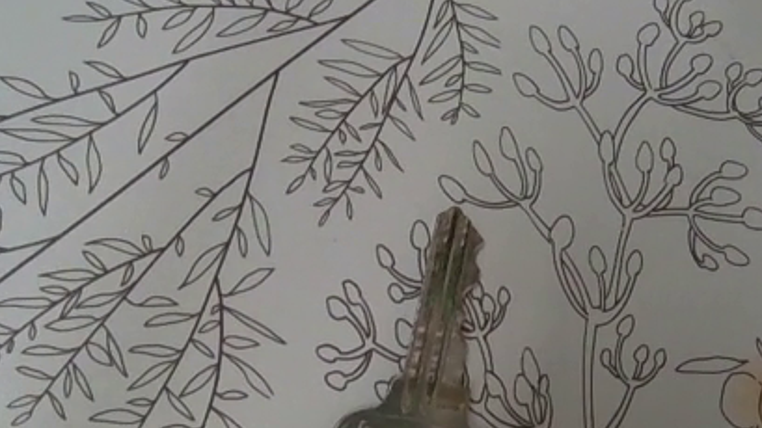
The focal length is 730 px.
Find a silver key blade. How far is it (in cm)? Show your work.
Location: (433, 384)
Endpoints: (429, 410), (450, 209)
Apparent span = √((450 − 429)² + (410 − 209)²) = 202 px
True span ≈ 3.2 cm
Depth = focal length × true span / apparent span = 730 × 3.2 / 202 = 11.6 cm
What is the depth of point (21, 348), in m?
0.098
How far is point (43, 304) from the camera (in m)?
0.099
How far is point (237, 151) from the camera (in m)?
0.109
